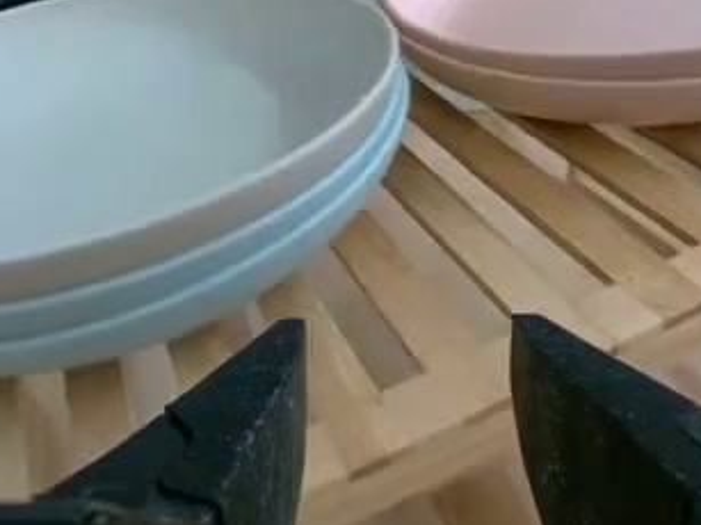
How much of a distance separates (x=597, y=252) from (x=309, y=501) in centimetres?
9.9

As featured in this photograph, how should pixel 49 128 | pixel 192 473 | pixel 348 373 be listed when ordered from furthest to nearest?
pixel 49 128 → pixel 348 373 → pixel 192 473

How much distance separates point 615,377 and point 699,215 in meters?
0.136

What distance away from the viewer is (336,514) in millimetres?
164

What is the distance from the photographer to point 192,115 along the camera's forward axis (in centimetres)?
28.1

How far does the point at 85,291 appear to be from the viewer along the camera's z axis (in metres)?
0.158

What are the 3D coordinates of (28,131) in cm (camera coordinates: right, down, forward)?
(-12.1, -4.9, 27.5)

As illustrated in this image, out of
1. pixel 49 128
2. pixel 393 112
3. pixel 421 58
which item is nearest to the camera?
pixel 393 112

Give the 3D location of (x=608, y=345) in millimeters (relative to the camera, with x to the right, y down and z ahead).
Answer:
(59, 19, 173)

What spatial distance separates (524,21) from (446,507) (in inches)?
8.32

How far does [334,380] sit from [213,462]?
11.4 centimetres

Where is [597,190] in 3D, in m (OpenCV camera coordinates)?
(0.075, -0.022, 0.225)

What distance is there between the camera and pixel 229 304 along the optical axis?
0.176 meters

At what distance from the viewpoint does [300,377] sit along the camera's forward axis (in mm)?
90

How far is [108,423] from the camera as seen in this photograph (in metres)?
0.180

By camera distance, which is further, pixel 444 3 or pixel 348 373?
pixel 444 3

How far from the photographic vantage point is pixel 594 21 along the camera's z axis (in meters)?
0.287

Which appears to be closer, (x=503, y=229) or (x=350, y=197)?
(x=350, y=197)

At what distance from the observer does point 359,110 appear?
18.1 centimetres

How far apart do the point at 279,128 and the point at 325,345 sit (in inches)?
4.14

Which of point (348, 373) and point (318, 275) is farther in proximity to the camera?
point (318, 275)

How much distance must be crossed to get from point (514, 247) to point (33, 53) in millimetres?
208

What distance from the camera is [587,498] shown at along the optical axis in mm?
81
